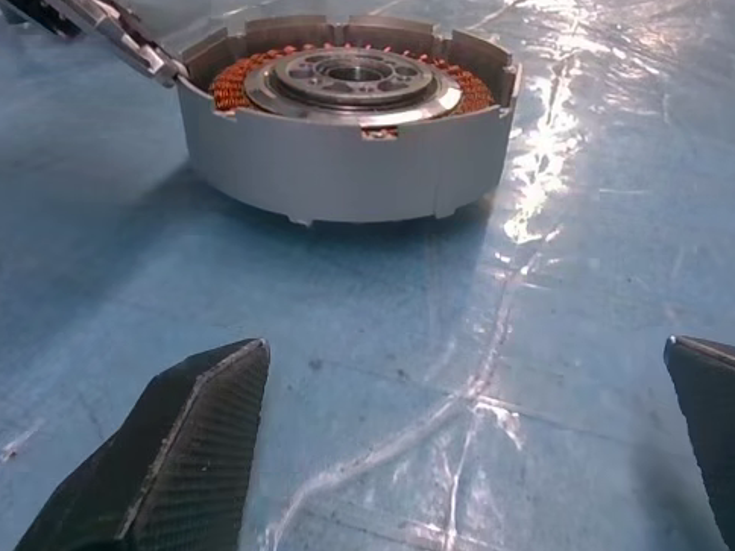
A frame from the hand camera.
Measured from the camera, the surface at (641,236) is 0.157 meters away.
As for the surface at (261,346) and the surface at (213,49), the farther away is the surface at (213,49).
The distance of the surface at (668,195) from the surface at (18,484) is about 0.178 meters.
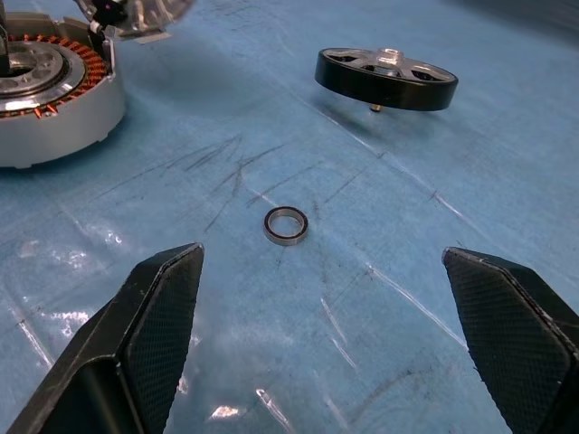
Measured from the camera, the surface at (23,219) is 0.155 meters away.
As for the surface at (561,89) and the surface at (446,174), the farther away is the surface at (561,89).
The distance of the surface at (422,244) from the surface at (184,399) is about 0.118 meters.
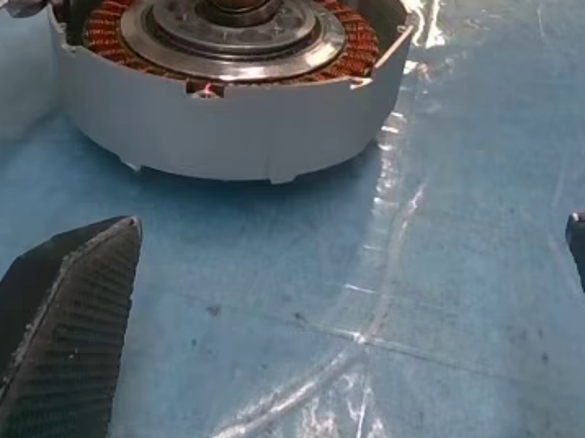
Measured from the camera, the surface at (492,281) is 0.140 meters away.
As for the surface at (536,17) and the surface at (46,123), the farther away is the surface at (536,17).
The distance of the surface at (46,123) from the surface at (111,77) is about 0.046 meters.
